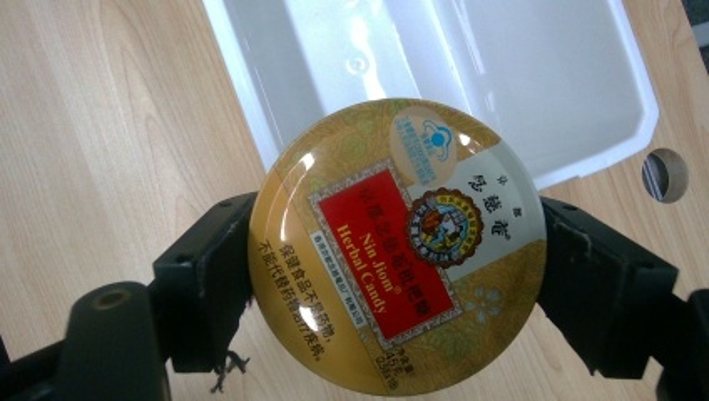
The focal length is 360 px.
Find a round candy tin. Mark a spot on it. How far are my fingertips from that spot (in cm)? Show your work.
Where the fingertips would meet: at (382, 221), depth ~ 11.2 cm
Round candy tin: at (397, 238), depth ~ 7.9 cm
Forward = object depth - fingertip depth = 7.9 - 11.2 = -3.3 cm
Right of the fingertips ~ 0.0 cm
Down from the fingertips ~ 0.2 cm
Straight-line distance = sqrt(forward**2 + right**2 + down**2) = sqrt((-3.3)**2 + 0.0**2 + 0.2**2) = 3.3 cm
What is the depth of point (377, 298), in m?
0.08
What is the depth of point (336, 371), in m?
0.08
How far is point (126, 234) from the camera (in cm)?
24.1
